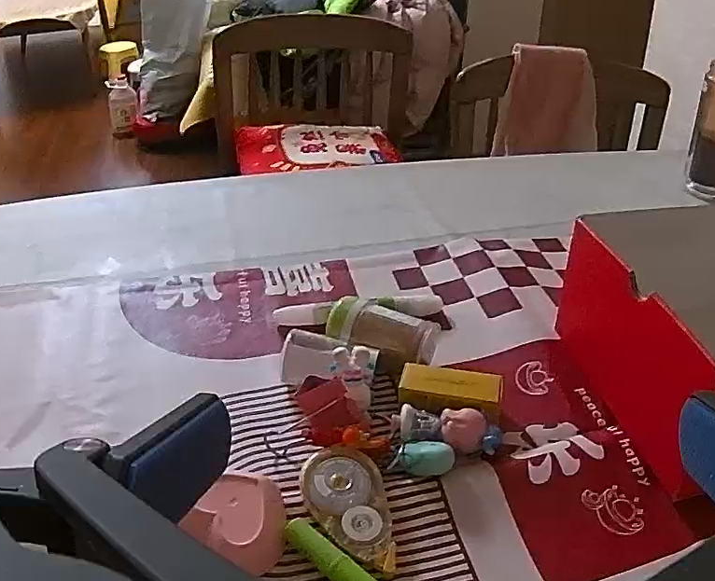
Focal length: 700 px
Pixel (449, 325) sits 59.4 cm from the camera.
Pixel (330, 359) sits 48.6 cm from the camera.
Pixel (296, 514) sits 41.8 cm from the camera.
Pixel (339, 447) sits 43.9 cm from the camera.
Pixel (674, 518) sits 40.8 cm from the camera.
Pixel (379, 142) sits 144.8 cm from the camera.
